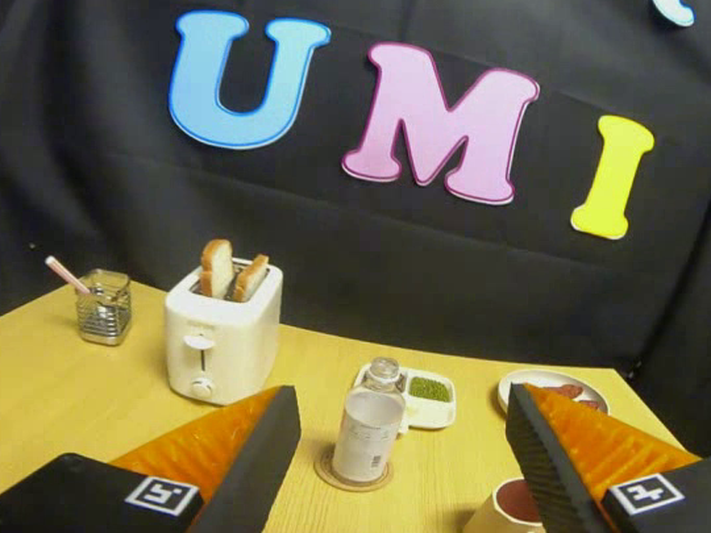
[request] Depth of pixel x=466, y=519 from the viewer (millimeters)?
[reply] Somewhere near 396 millimeters.
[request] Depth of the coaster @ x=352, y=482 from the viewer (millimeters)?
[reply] Somewhere near 435 millimeters.
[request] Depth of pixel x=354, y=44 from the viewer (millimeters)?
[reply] Somewhere near 695 millimeters.
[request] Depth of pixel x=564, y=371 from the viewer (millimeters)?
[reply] Somewhere near 786 millimeters.
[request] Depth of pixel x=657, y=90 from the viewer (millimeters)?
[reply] Somewhere near 723 millimeters.
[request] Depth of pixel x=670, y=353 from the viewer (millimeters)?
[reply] Somewhere near 926 millimeters.
